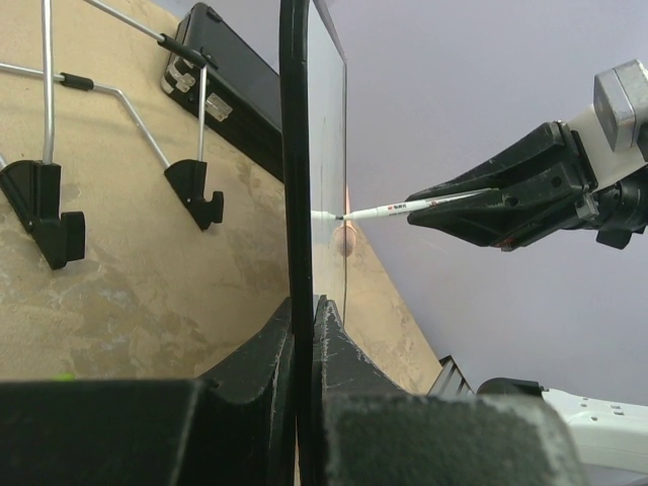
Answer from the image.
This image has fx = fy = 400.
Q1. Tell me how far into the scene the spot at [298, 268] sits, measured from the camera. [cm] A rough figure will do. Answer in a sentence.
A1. The camera is separated from the spot at [298, 268] by 10 cm.

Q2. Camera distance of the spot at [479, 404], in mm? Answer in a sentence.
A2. The spot at [479, 404] has a depth from the camera of 38 mm.

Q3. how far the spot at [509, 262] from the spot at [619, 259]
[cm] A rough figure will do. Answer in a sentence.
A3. The distance separating the spot at [509, 262] and the spot at [619, 259] is roughly 16 cm.

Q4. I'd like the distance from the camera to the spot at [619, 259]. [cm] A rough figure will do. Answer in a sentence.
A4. The camera sees the spot at [619, 259] at a depth of 62 cm.

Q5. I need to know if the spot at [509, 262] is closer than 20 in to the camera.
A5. no

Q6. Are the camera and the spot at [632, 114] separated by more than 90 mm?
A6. yes

